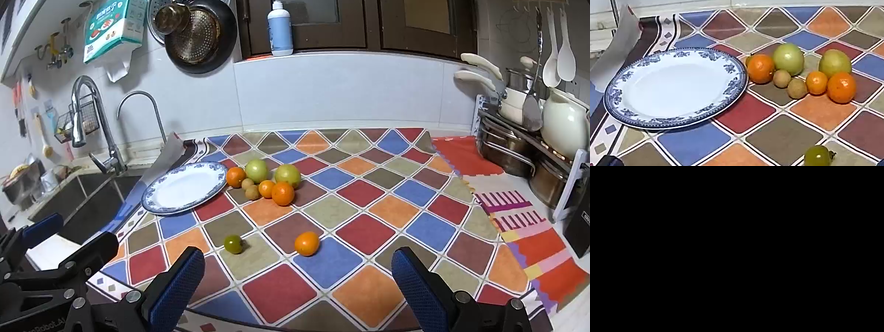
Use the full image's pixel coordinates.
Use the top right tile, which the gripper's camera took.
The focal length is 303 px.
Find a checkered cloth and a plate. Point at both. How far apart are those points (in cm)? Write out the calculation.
Checkered cloth: at (782, 131), depth: about 36.4 cm
Plate: at (675, 90), depth: about 45.0 cm
Gap in the image plane: about 16.0 cm
Depth gap = 45.0 - 36.4 = 8.6 cm
Total distance = sqrt(gap in the image plane^2 + depth gap^2) = sqrt(16.0^2 + 8.6^2) = 18.2 cm
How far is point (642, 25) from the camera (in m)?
0.627
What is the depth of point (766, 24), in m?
0.625
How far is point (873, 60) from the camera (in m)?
0.501
